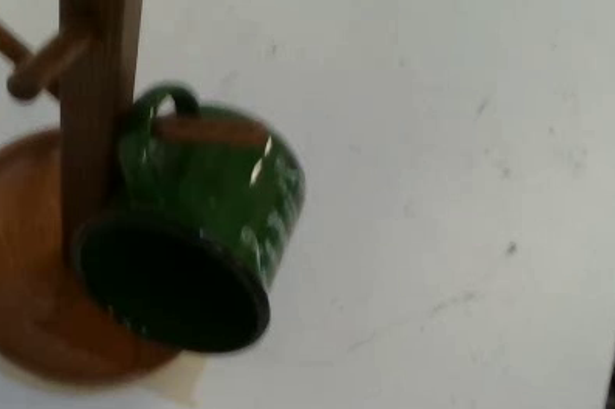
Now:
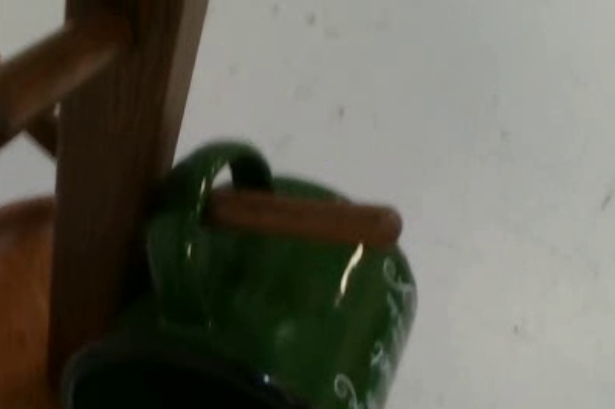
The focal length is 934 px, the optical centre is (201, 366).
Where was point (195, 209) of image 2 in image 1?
[147, 130]
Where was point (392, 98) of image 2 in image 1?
[315, 35]
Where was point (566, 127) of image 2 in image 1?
[451, 51]
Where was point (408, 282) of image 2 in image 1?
[295, 169]
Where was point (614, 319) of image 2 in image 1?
[482, 198]
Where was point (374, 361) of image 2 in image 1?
[271, 221]
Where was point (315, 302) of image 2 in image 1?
[230, 185]
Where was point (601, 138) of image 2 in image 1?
[479, 58]
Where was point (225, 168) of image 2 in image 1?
[168, 101]
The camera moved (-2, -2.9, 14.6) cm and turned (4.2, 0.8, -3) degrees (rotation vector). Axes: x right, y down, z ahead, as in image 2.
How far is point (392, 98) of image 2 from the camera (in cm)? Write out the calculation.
In image 1: (315, 35)
Lens distortion: small
With the camera's turn undone = (315, 35) rotated by (-4.2, -0.8, 3) degrees = (314, 117)
Shift in x = 314 - 392 = -78 px
Pixels from centre = 314 - 201 = 113 px
Depth = (focal length * move right - pixels from centre * move ahead) / shift = (934 * (-2) - 113 * 14.6) / (-78) = (-1868 - 1649.8) / (-78) = -3517.8 / (-78) = 45.1 cm
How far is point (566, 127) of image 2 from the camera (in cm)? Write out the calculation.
In image 1: (451, 51)
Lens distortion: small
With the camera's turn undone = (451, 51) rotated by (-4.2, -0.8, 3) degrees = (446, 139)
Shift in x = 446 - 566 = -120 px
Pixels from centre = 446 - 201 = 245 px
Depth = (focal length * move right - pixels from centre * move ahead) / shift = (934 * (-2) - 245 * 14.6) / (-120) = (-1868 - 3577) / (-120) = -5445 / (-120) = 45.4 cm
